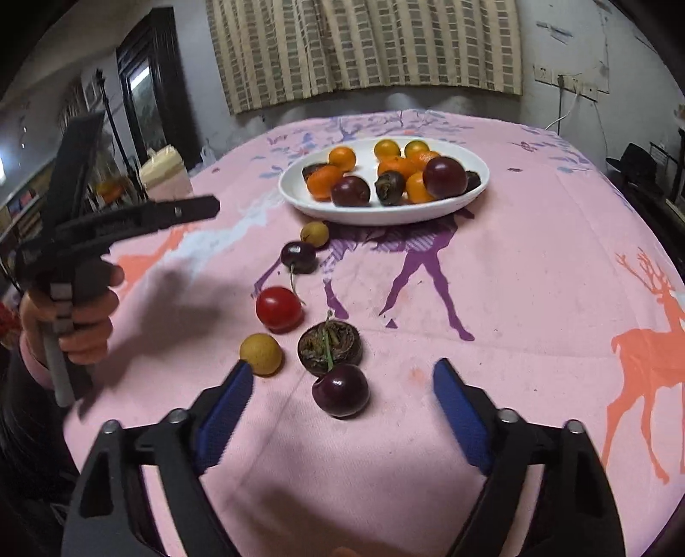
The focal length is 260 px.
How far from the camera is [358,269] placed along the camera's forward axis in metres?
0.214

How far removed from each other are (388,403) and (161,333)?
20.3 centimetres

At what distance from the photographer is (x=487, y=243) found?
0.687ft

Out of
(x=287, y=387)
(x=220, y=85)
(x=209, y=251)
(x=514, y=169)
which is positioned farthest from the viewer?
(x=220, y=85)

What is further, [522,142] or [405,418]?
[522,142]

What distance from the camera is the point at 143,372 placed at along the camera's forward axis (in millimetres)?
168

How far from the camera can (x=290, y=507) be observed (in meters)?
0.095

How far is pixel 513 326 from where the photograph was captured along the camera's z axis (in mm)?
147

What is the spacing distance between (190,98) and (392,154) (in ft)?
5.536

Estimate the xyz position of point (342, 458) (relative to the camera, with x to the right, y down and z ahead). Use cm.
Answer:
(-0.1, 8.3, 11.2)

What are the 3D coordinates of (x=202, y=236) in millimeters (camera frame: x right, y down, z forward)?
(-186, -73, 307)

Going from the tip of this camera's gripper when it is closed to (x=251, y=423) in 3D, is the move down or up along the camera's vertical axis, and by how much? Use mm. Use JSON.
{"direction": "down", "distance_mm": 39}

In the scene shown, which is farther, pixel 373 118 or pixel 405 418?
pixel 373 118

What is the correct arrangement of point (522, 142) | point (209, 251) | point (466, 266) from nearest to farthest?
point (466, 266) → point (209, 251) → point (522, 142)

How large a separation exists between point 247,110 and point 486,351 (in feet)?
5.088

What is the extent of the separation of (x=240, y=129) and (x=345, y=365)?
63.80 inches

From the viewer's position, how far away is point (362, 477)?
0.104m

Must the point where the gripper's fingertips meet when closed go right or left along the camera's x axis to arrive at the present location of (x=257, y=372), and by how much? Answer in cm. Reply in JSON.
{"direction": "left", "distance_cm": 5.4}

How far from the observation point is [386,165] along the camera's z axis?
270 mm

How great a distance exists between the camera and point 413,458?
0.106m

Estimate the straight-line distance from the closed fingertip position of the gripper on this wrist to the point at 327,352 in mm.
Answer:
17

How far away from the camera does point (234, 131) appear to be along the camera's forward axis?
1275 millimetres

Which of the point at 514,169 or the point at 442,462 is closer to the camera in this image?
the point at 442,462

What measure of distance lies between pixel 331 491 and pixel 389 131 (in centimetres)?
60.3

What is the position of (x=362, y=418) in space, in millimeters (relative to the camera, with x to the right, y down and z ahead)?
(10, 66, 127)

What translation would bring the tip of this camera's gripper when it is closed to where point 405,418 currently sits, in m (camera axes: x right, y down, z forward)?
(0.030, 0.029, -0.007)

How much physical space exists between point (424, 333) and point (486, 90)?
1.190 m
